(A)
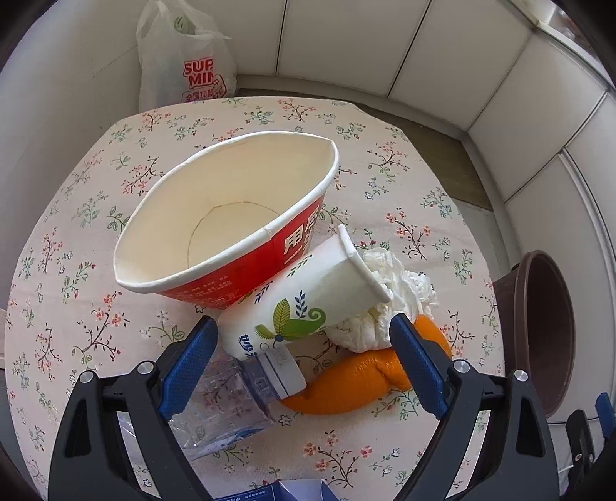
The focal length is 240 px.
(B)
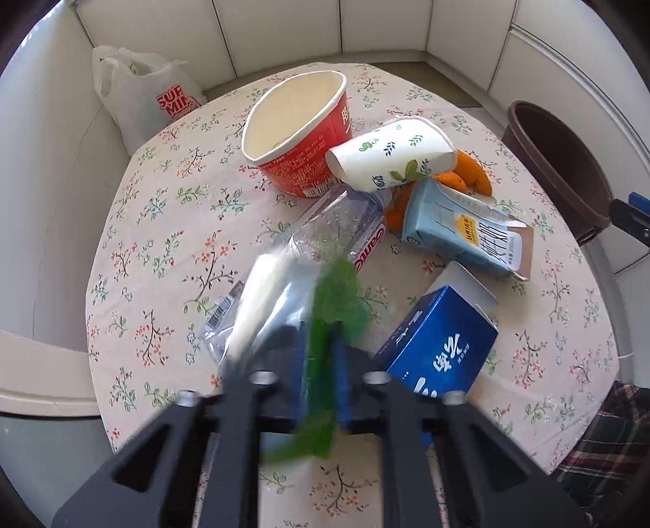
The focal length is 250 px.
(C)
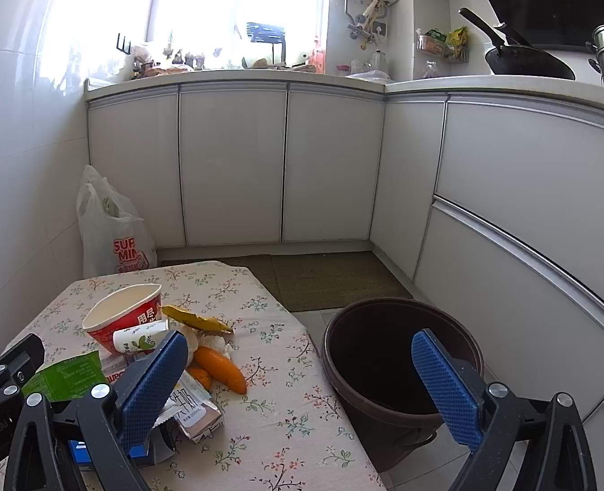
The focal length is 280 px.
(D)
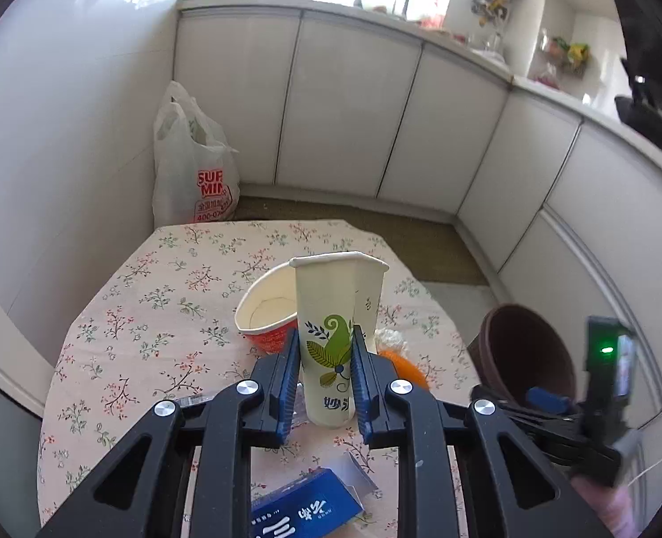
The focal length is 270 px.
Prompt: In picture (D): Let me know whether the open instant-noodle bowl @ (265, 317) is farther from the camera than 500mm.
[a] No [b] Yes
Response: [a] No

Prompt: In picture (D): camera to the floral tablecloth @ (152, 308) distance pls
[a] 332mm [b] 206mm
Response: [a] 332mm

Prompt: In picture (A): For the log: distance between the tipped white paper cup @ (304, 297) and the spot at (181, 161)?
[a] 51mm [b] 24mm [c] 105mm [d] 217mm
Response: [d] 217mm

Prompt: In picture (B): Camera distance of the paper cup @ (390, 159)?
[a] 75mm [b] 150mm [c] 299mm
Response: [b] 150mm

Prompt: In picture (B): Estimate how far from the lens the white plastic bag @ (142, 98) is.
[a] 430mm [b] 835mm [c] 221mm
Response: [a] 430mm

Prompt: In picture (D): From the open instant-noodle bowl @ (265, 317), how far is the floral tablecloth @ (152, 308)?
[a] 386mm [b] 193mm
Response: [b] 193mm

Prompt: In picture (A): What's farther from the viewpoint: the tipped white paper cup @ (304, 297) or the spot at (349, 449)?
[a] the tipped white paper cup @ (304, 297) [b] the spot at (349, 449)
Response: [b] the spot at (349, 449)

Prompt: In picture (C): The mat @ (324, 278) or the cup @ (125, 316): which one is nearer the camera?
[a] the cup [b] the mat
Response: [a] the cup

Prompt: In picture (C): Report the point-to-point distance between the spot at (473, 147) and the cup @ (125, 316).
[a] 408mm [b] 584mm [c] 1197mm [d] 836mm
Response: [d] 836mm

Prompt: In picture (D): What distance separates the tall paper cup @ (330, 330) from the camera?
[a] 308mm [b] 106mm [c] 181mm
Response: [b] 106mm

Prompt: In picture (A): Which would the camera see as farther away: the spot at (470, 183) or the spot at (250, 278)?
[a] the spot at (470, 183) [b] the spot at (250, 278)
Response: [a] the spot at (470, 183)

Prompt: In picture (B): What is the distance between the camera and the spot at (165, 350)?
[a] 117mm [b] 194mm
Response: [b] 194mm

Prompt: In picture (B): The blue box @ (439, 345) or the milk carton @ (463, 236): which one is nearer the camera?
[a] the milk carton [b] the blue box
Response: [b] the blue box

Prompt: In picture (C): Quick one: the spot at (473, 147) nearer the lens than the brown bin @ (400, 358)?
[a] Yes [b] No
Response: [b] No

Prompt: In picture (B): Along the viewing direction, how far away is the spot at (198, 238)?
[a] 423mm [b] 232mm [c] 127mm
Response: [b] 232mm

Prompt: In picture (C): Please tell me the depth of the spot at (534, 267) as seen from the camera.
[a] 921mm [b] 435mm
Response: [b] 435mm

